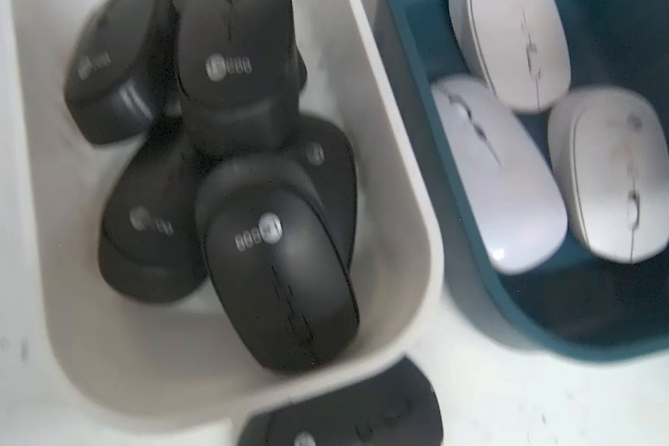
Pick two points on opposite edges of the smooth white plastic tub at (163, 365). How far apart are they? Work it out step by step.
Real size ≈ 16.1 cm
Edges: (30, 179), (403, 126)
Size in pixels = √((403 - 30)² + (179 - 126)²) = 377 px
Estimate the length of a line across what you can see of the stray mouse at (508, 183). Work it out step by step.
Real size ≈ 10.8 cm
Edges: (469, 76), (538, 264)
Size in pixels = √((538 - 469)² + (264 - 76)²) = 200 px
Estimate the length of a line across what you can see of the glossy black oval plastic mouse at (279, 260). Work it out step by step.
Real size ≈ 5.6 cm
Edges: (214, 286), (333, 240)
Size in pixels = √((333 - 214)² + (286 - 240)²) = 128 px
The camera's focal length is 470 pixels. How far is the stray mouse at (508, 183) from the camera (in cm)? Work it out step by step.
Distance = focal length × real size / size in pixels = 470 × 10.8 / 200 = 25.4 cm
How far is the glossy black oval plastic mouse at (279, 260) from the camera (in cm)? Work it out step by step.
Distance = focal length × real size / size in pixels = 470 × 5.6 / 128 = 20.6 cm
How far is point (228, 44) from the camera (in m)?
0.221
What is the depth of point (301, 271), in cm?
20.7
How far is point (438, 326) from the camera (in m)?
0.254
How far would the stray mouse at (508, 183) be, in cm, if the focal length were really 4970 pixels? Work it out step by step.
Distance = focal length × real size / size in pixels = 4970 × 10.8 / 200 = 268.4 cm
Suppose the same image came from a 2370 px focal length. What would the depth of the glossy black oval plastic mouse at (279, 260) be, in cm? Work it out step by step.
Distance = focal length × real size / size in pixels = 2370 × 5.6 / 128 = 103.7 cm
